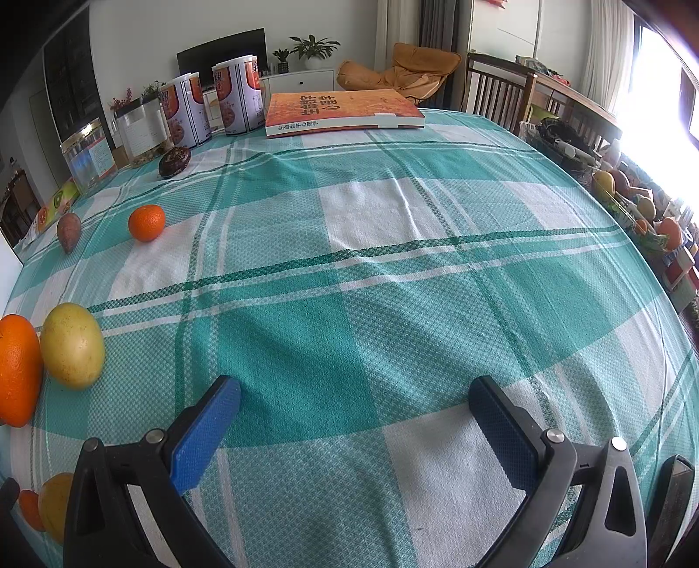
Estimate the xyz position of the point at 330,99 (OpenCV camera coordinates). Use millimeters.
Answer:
(-33, -291, 310)

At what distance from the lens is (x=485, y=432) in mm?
88

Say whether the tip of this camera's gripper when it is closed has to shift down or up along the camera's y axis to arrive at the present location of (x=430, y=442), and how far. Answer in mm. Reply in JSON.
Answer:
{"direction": "down", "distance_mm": 21}

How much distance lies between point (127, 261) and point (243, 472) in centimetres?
18.6

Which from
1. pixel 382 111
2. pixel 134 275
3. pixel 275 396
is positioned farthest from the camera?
pixel 382 111

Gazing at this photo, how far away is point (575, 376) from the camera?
10.7cm

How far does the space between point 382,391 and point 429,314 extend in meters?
0.05

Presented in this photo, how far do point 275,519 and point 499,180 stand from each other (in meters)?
0.31

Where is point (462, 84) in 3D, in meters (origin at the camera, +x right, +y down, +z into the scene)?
(0.858, -1.692, 1.472)

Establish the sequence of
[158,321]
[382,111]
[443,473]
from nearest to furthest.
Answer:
[443,473]
[158,321]
[382,111]

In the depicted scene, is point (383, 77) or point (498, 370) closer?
point (498, 370)

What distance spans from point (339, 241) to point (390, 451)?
0.12 metres

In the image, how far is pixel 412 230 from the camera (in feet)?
0.55

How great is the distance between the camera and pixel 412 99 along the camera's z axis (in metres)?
1.25

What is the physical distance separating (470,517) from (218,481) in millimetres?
105

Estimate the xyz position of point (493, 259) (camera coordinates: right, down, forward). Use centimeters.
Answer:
(9.0, -2.7, 15.5)

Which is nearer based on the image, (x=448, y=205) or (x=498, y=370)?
(x=498, y=370)

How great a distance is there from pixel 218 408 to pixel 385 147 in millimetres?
275

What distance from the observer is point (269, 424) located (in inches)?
3.96

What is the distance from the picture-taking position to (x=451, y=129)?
30.7 cm

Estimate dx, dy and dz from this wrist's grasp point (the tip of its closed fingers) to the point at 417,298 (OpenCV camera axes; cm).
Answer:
(3.2, -3.8, 0.9)

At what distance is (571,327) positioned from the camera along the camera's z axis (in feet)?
0.41

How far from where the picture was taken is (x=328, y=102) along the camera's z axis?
0.999ft

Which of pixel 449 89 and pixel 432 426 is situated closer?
pixel 432 426

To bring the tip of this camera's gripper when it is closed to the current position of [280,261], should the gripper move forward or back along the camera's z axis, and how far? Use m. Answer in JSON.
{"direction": "forward", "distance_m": 0.024}

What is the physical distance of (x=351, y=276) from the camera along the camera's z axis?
146 mm

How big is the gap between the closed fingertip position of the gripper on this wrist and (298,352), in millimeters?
30
